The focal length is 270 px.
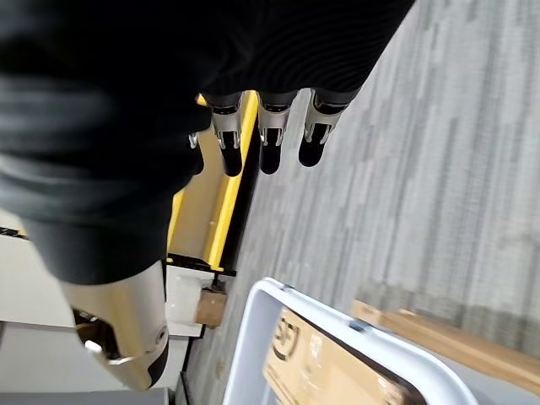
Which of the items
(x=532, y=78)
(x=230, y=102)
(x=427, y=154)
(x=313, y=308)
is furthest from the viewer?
(x=427, y=154)

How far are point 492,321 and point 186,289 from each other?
1.489 meters

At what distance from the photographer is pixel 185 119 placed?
0.204 feet

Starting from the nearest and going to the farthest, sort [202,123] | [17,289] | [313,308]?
[202,123]
[313,308]
[17,289]

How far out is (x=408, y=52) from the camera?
2.578 feet

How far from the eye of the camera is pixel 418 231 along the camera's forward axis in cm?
64.7

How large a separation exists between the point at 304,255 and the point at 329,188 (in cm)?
27.8

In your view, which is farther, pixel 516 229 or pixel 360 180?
pixel 360 180

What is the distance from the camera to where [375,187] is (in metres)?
0.801

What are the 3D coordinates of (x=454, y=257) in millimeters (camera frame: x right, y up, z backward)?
(412, -89, -557)

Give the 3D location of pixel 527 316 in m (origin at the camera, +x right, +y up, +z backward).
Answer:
(0.443, -0.166, -0.428)

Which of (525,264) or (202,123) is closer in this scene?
(202,123)

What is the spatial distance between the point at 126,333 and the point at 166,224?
0.146 feet

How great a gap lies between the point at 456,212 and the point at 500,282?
0.160 meters

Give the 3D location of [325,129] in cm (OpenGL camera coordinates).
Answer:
(3.6, 4.5, -14.1)

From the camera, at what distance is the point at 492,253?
495 millimetres

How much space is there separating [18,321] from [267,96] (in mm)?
1994

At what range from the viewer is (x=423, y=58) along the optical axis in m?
0.734

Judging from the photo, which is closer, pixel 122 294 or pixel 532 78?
pixel 122 294

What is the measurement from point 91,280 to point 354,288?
0.827 meters

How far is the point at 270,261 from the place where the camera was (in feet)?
4.202

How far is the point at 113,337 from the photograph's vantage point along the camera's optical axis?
93 mm

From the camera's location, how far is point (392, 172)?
0.758 metres
